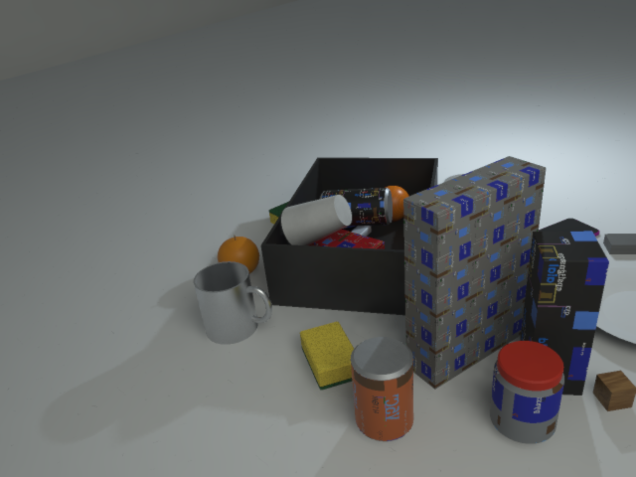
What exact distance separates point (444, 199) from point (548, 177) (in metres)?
0.76

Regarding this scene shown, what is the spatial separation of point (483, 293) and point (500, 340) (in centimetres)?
11.2

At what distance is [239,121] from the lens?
6.220 feet

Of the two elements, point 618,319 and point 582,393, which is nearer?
point 582,393

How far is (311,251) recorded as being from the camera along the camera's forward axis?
86.3cm

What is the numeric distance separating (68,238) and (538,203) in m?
1.00

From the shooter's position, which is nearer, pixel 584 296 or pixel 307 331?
pixel 584 296

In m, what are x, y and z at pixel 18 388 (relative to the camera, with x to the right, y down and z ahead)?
(-0.449, 0.224, 0.816)

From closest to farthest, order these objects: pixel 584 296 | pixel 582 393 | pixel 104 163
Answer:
pixel 584 296
pixel 582 393
pixel 104 163

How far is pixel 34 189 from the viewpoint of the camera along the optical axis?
4.979ft

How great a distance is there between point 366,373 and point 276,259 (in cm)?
31.5

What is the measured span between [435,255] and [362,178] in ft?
1.89

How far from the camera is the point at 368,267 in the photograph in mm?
852

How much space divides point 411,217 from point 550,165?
843 millimetres

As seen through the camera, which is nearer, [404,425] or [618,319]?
[404,425]

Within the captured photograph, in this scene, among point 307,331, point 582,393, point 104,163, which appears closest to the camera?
point 582,393

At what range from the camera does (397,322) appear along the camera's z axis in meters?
0.87

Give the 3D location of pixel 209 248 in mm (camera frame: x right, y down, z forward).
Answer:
(-226, 22, 1131)

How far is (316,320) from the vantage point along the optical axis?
0.89 m

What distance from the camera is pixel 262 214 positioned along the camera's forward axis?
1249mm

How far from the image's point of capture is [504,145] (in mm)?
1477

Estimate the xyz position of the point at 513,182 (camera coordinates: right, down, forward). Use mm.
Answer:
(237, -68, 660)

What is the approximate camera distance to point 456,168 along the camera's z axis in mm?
1374
